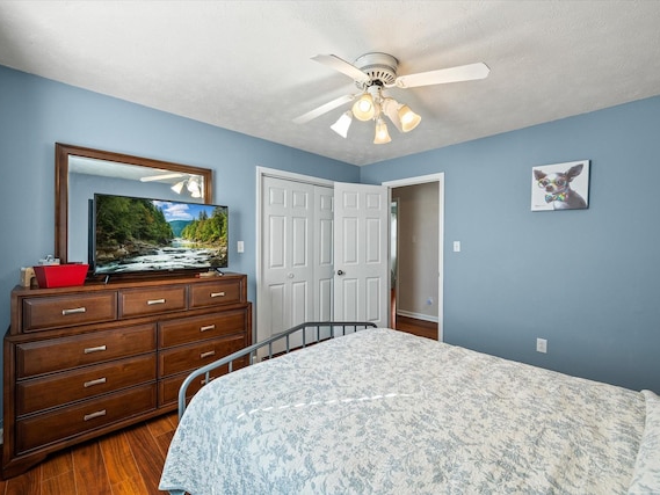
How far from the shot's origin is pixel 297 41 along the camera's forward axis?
5.36ft

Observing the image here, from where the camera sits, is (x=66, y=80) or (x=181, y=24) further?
(x=66, y=80)

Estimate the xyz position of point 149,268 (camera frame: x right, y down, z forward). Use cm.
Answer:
(-132, 15, 234)

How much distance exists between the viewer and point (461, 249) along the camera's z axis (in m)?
3.30

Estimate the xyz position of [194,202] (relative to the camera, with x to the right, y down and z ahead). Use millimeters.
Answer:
(-1163, -389, 2732)

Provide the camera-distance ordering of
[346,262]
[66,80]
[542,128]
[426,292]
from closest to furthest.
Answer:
1. [66,80]
2. [542,128]
3. [346,262]
4. [426,292]

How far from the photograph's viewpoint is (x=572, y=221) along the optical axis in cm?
261

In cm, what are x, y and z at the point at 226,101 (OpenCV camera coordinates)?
(-77, -110, 238)

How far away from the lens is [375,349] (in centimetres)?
178

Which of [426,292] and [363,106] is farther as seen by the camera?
[426,292]

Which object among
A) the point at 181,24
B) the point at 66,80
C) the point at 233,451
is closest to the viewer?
the point at 233,451

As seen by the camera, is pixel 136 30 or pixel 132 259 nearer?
pixel 136 30

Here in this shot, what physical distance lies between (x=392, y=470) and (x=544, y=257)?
2.63m

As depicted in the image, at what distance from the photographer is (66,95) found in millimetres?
2155

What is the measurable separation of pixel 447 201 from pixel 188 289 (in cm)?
268

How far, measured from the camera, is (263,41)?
165cm

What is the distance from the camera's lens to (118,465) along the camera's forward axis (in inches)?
70.9

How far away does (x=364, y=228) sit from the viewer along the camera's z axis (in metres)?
3.83

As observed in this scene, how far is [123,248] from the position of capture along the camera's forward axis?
222cm

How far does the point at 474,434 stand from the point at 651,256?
2.33m

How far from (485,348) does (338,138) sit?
2569 mm

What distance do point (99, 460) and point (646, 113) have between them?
4.29 metres

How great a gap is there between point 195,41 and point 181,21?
15cm
